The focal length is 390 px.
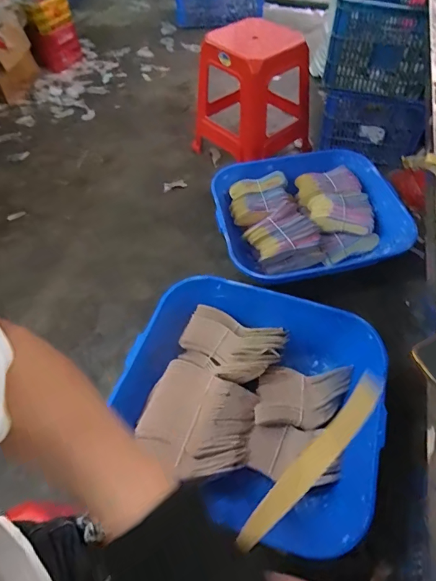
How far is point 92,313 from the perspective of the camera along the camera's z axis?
1478mm

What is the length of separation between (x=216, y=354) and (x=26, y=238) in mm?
887

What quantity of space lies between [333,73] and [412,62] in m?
0.270

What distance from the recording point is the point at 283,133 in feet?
4.991

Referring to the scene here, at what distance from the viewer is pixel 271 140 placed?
151.4cm

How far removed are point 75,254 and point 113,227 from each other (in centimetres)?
18.2

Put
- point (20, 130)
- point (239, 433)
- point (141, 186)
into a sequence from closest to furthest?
point (239, 433)
point (141, 186)
point (20, 130)

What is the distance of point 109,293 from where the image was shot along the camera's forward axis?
57.80 inches

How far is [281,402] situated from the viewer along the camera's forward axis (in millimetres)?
991

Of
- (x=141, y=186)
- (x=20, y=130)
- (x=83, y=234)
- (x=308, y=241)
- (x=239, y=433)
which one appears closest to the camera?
(x=239, y=433)

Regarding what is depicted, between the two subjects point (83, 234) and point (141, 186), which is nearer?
point (83, 234)

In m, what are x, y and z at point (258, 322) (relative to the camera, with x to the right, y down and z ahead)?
(0.117, 0.091, 1.141)

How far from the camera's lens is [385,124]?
4.767 feet

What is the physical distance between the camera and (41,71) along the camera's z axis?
2.138 meters

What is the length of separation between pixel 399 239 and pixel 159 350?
0.849 metres

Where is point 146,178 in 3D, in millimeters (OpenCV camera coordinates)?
(-303, -477, 1652)

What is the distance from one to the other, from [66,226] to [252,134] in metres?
0.770

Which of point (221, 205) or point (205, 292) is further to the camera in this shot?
point (221, 205)

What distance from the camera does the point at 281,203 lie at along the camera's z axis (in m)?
1.350

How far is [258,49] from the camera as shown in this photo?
128.6cm

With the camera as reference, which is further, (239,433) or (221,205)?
(221,205)

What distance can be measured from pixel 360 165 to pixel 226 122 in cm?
69.8

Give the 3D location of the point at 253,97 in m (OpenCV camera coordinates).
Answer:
(0.129, -0.696, 1.344)
